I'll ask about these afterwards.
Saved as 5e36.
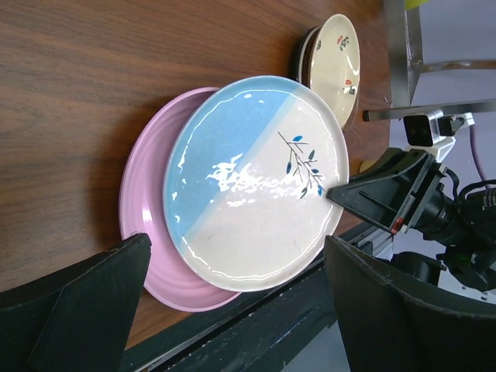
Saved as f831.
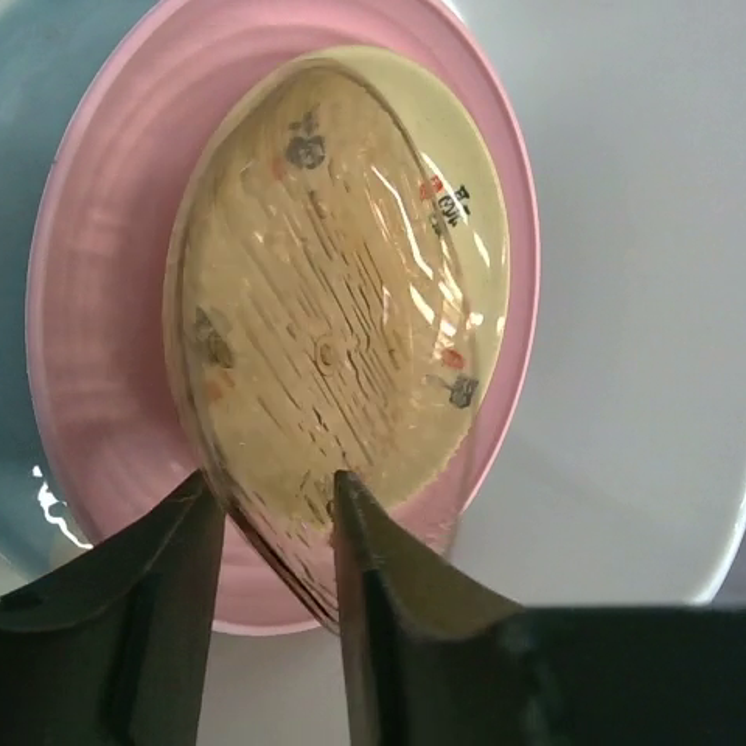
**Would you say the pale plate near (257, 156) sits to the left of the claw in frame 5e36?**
No.

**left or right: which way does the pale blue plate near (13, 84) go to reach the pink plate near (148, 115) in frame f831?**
right

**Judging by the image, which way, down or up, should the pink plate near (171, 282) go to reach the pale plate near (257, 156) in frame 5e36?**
up

